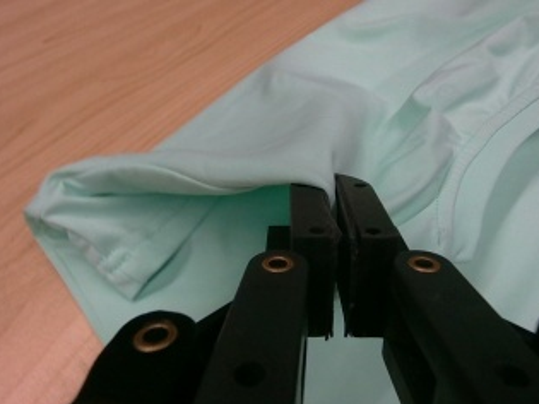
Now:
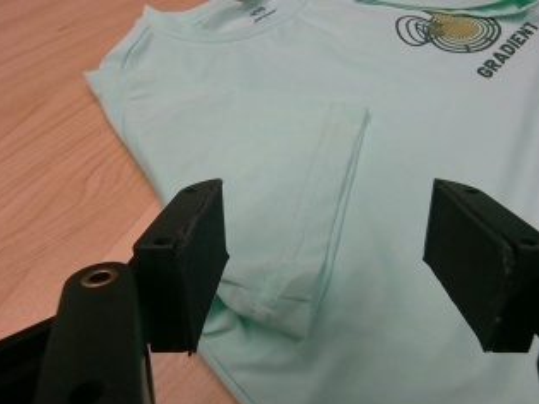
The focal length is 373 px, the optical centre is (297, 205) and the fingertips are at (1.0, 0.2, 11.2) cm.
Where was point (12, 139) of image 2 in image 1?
[0, 161]
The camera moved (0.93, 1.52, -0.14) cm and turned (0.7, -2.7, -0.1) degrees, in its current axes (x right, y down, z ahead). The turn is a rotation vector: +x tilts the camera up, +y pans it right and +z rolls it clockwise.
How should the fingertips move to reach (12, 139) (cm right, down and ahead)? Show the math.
Same point in image 1: (0, 161)
Lens distortion: small
With the camera's turn undone = (0, 161) rotated by (-0.7, 2.7, 0.1) degrees = (28, 167)
Shift in y = 167 - 139 = 28 px
Pixels from centre = 167 - 205 = -38 px
Depth = (focal length * move down - pixels from centre * move ahead) / shift = (373 * 1.52 - (-38) * (-0.14)) / 28 = (566.96 - 5.32) / 28 = 561.64 / 28 = 20.1 cm
Right of the camera ≈ -15.6 cm
Down from the camera ≈ -3.6 cm
From the fingertips = (right, down, depth) - fingertips = (-15.6, -3.6, 20.1) - (1.0, 0.2, 11.2) = (-16.6, -3.8, 8.9) cm
If I closed now, would that point be between the fingertips? no
